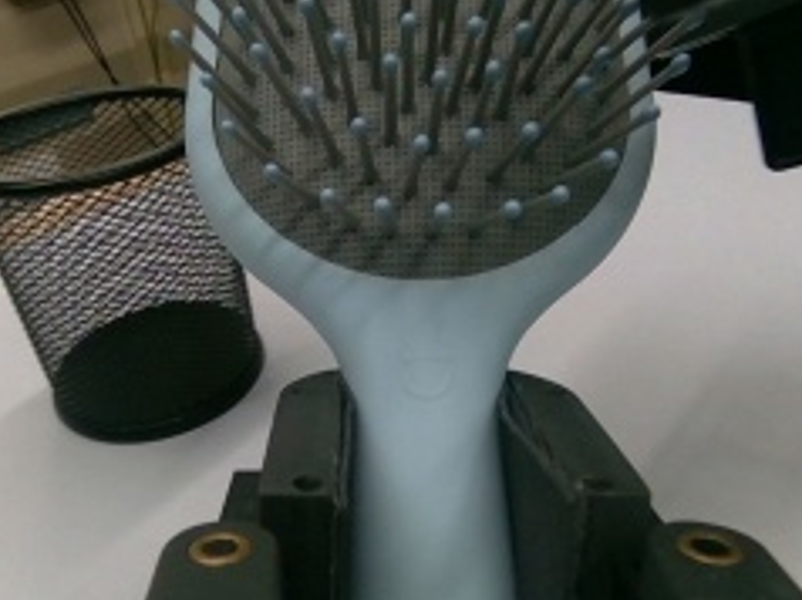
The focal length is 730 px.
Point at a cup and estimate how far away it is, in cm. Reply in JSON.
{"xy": [112, 254], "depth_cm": 21.9}
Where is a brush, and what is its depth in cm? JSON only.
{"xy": [426, 325], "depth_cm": 9.1}
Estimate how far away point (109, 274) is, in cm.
22.3
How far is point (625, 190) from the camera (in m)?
0.090
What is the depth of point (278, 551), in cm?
7.0
